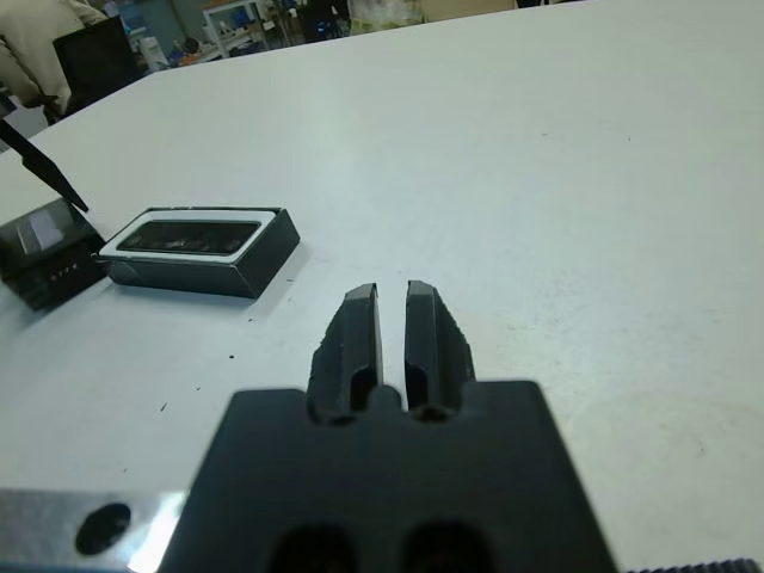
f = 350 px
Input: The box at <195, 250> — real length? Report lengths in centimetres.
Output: The actual length of the box at <195, 250> is close to 10.8 cm.
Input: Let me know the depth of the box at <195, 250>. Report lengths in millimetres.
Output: The box at <195, 250> is at a depth of 181 mm.
